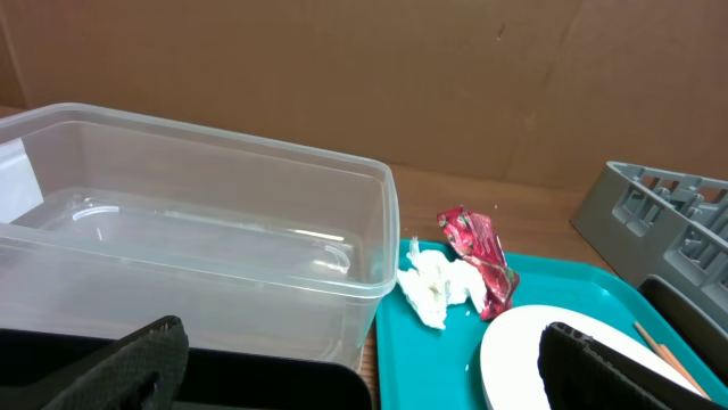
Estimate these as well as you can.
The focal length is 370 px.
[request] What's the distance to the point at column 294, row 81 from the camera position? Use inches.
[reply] 21.8 in
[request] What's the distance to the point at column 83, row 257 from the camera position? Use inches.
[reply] 7.6 in
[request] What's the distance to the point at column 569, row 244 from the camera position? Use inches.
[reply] 20.0 in
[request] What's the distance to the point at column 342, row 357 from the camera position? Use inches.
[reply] 9.0 in
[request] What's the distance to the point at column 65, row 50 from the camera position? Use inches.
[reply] 20.6 in
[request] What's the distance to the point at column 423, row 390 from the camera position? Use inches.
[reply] 10.7 in
